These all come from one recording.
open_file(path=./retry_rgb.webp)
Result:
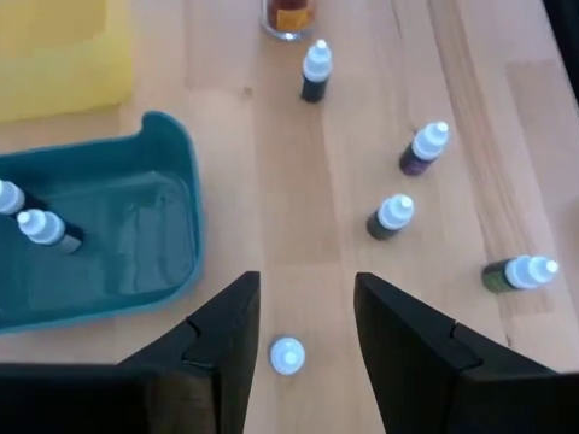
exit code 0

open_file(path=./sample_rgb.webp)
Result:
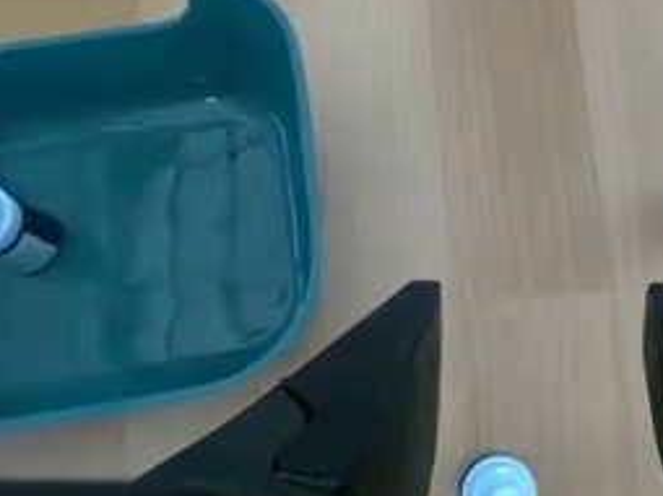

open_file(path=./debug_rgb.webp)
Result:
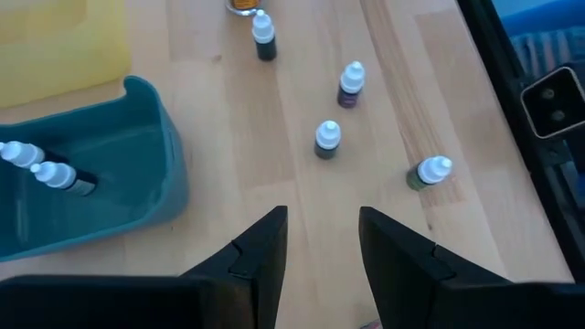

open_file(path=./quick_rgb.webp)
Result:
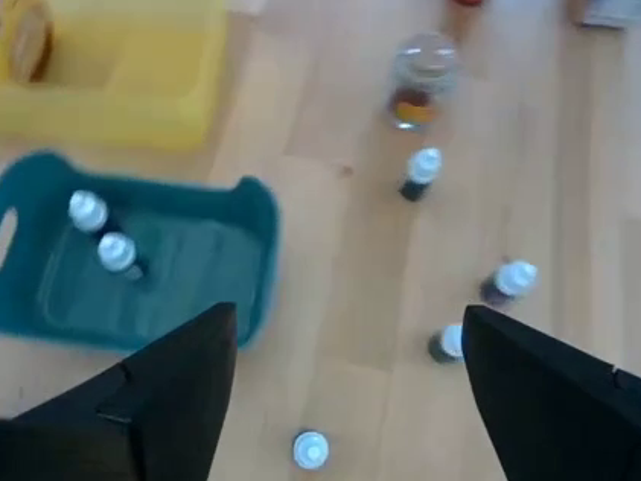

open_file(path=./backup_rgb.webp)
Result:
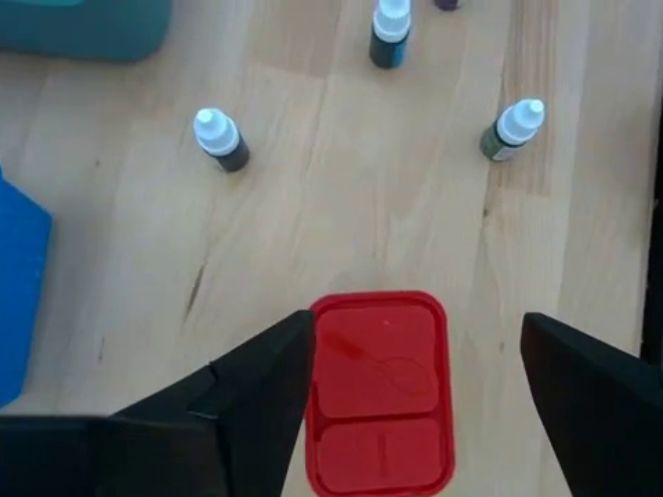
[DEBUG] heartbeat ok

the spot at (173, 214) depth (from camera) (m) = 0.233
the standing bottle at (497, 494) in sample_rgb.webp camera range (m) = 0.190
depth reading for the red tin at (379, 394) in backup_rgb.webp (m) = 0.140
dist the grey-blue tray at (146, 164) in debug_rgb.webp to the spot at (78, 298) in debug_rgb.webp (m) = 0.231
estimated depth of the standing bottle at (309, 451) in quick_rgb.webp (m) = 0.240
